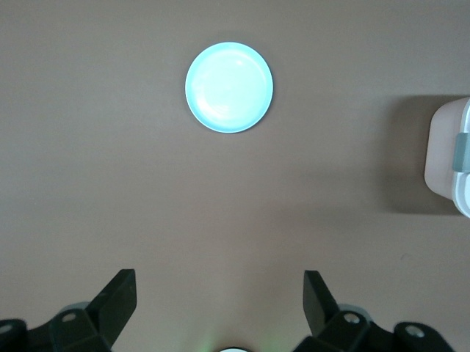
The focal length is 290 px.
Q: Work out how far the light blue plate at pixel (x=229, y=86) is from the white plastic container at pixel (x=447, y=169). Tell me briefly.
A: Just about 45.3 cm.
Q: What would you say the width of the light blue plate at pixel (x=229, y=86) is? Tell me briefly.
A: It measures about 18.6 cm.
